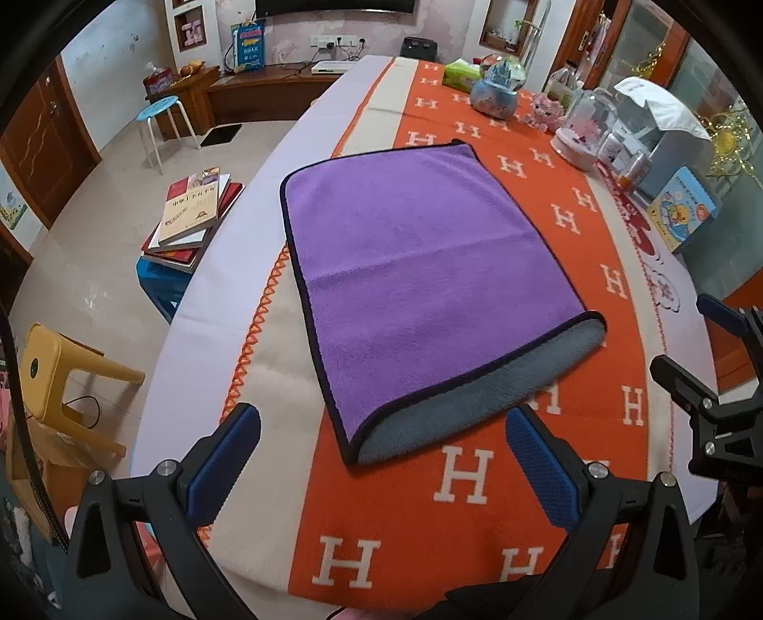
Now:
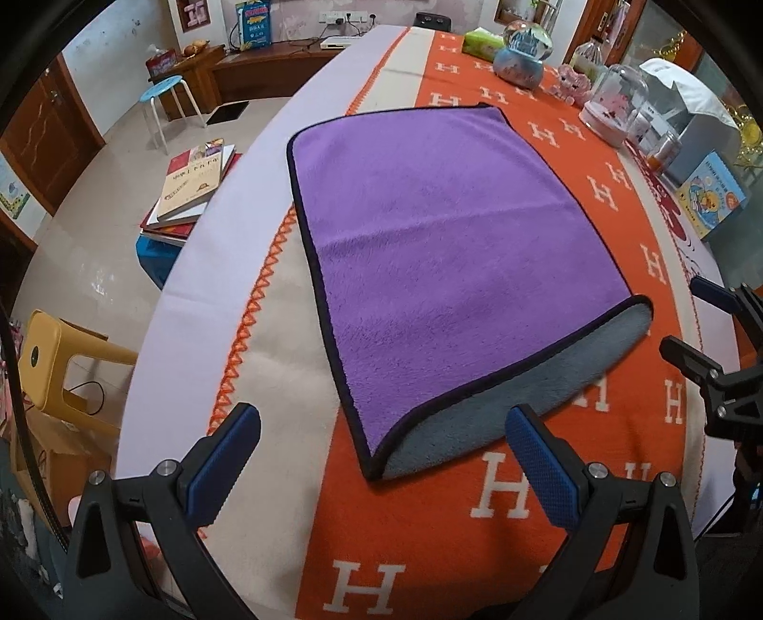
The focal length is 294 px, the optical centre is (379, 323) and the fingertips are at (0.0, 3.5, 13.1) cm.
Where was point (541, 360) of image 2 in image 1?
[490, 370]
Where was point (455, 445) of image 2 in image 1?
[416, 438]
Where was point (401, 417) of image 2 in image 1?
[370, 414]
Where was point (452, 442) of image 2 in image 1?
[414, 435]
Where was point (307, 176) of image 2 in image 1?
[297, 217]
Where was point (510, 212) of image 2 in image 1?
[471, 245]
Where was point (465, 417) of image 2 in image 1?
[424, 415]
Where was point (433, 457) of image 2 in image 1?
[398, 447]
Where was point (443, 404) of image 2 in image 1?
[405, 404]
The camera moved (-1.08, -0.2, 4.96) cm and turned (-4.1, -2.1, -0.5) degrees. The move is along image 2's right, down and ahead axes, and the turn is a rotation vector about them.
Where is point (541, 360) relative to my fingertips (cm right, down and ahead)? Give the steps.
Same point in image 1: (490, 370)
Lens distortion: too large to triangulate
Depth ≈ 17.5 cm
Right of the camera ≈ 10.9 cm
Down from the camera ≈ 2.5 cm
Offset = (right, down, depth) - fingertips = (10.9, 2.5, 17.5) - (0.0, 3.5, 13.1) = (10.9, -1.0, 4.4) cm
Would the fingertips close on that exact spot? no
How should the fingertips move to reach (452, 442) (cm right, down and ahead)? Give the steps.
Same point in image 1: (414, 435)
Lens distortion: too large to triangulate
Depth ≈ 15.4 cm
Right of the camera ≈ 4.2 cm
Down from the camera ≈ 6.8 cm
Offset = (right, down, depth) - fingertips = (4.2, 6.8, 15.4) - (0.0, 3.5, 13.1) = (4.2, 3.3, 2.3) cm
Would the fingertips close on that exact spot? no
